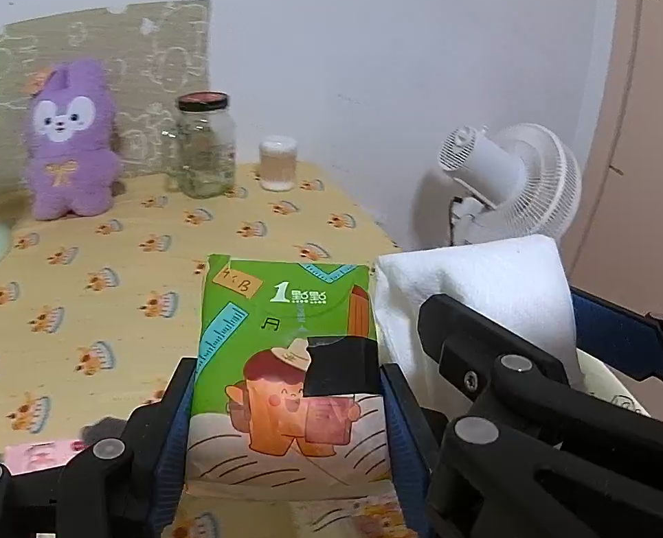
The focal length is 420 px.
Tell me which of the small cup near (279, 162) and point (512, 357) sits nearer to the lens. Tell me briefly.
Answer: point (512, 357)
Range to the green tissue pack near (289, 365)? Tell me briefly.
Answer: About 10.5 cm.
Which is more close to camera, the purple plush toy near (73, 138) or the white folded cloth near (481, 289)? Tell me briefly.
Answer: Looks like the white folded cloth.
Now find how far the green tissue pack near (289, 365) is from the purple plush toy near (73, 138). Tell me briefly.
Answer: Straight line: 50.9 cm.
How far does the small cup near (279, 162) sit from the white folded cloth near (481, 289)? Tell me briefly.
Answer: Close to 50.6 cm.
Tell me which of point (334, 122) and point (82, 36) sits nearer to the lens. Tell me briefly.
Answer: Closer: point (82, 36)
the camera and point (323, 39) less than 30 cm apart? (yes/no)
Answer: No
